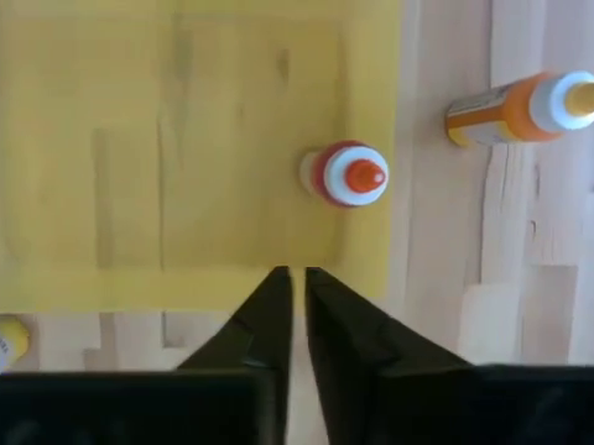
So how far away from us is the yellow bin @ <121, 148> in this picture? Roughly 26.3 cm.
Please tell me whether the spot at pixel <215, 261> or the red bottle @ <349, 176> is farther from the camera. The spot at pixel <215, 261>.
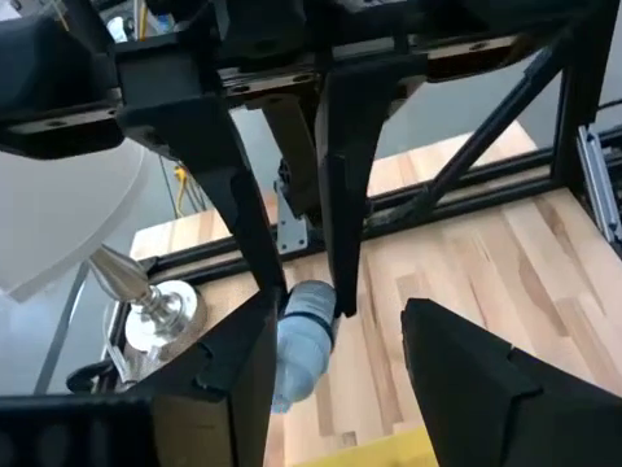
So how far away from us is the cap @ <306, 318> in this picture? Roughly 11.8 cm.
Please tell me whether the spot at pixel <105, 215> or the spot at pixel <280, 371> is farther from the camera. The spot at pixel <105, 215>.
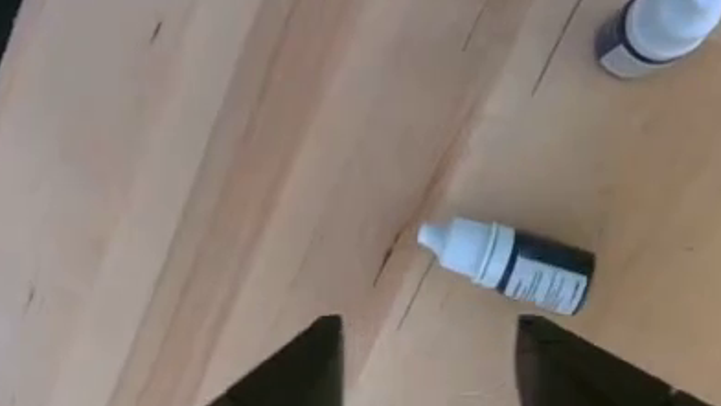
So how far away from us is the small dark food coloring bottle @ <514, 265> in this picture? Roughly 15.8 cm.
Please tell me whether the spot at pixel <541, 348> or the spot at pixel <236, 61> is farther from the camera. The spot at pixel <236, 61>.
